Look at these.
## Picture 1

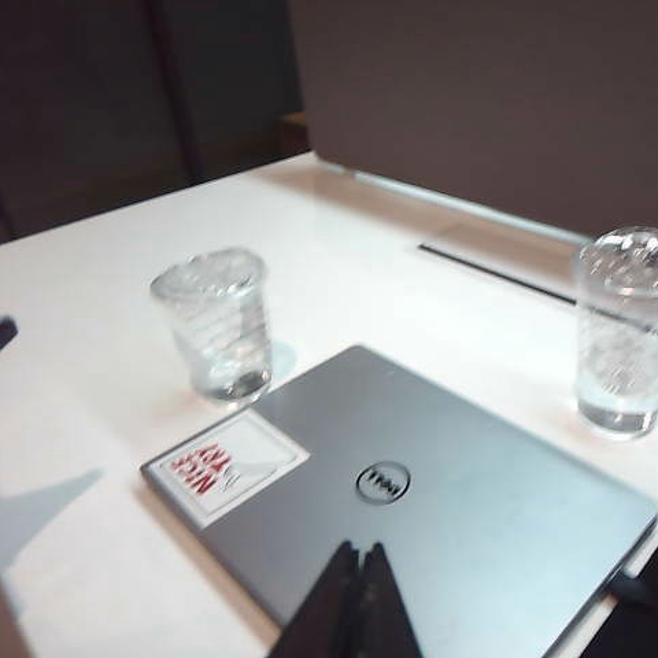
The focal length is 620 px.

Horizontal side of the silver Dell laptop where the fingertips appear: left
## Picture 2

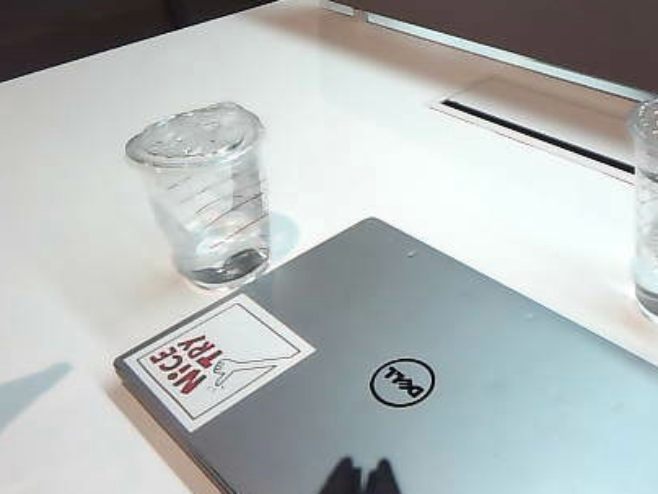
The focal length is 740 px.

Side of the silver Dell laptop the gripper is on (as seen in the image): left
